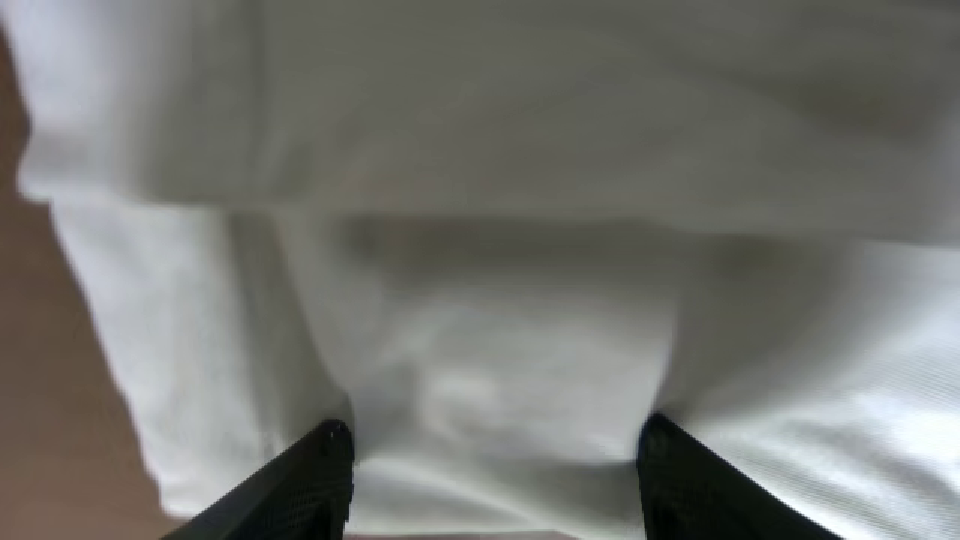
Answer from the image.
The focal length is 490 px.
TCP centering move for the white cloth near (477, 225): 0 millimeters left, 43 millimeters up
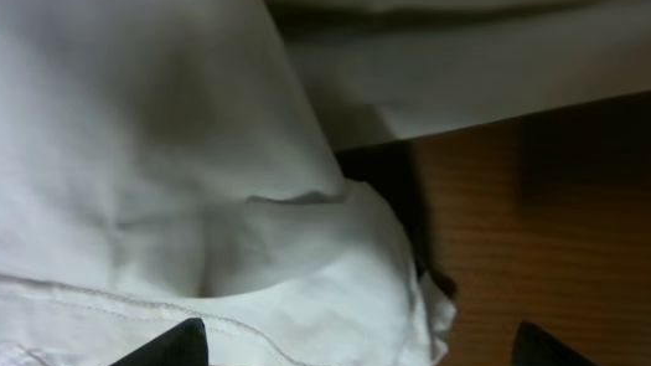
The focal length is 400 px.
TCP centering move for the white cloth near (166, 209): 39 millimeters left, 36 millimeters up
